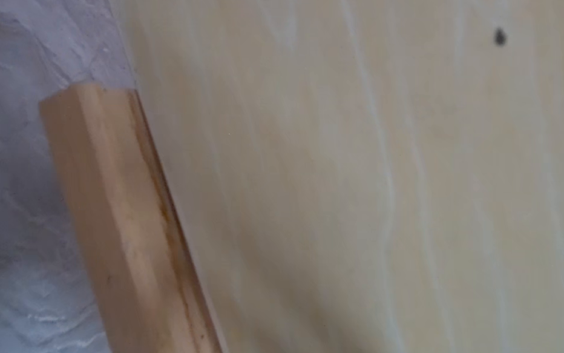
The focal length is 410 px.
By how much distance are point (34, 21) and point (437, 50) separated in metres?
0.14

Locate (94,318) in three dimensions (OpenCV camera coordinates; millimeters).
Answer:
(-66, 48, 145)

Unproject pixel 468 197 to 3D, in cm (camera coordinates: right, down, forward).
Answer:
(3.4, 0.4, 7.2)

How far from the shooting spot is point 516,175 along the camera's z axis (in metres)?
0.07

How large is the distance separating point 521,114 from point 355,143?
0.03 metres

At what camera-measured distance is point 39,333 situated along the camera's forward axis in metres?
0.13

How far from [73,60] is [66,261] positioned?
0.223ft

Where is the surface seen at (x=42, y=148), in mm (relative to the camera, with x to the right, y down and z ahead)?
(-79, -8, 143)

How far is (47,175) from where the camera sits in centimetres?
14.2

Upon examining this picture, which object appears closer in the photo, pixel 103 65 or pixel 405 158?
pixel 405 158

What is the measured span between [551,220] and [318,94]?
4.7cm

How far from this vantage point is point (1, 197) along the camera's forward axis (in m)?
0.13

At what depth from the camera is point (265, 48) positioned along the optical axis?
8.6cm

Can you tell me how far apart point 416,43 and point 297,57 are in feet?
0.08

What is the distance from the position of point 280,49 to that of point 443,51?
3.2cm

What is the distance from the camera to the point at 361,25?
0.07 m

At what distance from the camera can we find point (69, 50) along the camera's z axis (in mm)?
157

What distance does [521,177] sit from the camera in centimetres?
6.7

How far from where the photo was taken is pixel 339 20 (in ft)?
0.25

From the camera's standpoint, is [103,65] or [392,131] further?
[103,65]
